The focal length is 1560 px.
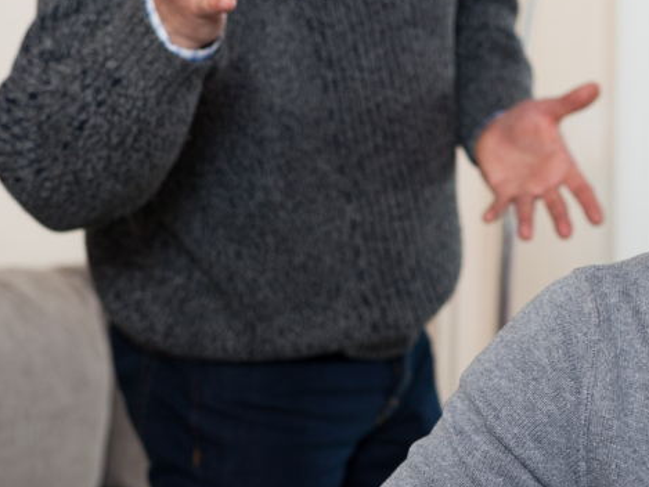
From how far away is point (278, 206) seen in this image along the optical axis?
143 centimetres

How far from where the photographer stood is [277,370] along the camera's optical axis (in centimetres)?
142

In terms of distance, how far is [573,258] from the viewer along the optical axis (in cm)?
322

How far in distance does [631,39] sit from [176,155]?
6.65 feet

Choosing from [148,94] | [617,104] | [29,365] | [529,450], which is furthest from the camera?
[617,104]

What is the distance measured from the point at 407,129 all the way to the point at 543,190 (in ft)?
0.47

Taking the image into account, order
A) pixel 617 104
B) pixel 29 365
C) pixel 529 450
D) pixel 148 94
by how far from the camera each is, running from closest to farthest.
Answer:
pixel 529 450
pixel 148 94
pixel 29 365
pixel 617 104

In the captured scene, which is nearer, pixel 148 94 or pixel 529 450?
pixel 529 450

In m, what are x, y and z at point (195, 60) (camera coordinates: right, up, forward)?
(-0.10, 0.15, 1.26)

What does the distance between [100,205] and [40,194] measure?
5 centimetres

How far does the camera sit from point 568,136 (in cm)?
325

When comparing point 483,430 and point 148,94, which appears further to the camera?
point 148,94

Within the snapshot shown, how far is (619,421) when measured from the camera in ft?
3.25

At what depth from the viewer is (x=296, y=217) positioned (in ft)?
4.70

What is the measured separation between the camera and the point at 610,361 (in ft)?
3.29

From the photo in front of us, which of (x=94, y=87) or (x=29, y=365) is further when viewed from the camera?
(x=29, y=365)

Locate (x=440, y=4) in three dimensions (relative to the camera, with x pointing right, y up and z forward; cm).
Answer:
(11, 24, 153)

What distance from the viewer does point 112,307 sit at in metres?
1.46

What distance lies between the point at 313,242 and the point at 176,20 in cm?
28

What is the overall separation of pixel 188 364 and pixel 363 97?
291 mm

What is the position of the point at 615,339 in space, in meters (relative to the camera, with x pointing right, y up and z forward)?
(0.19, -0.06, 1.01)

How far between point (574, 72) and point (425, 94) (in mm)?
1776

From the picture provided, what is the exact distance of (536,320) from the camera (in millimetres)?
1020
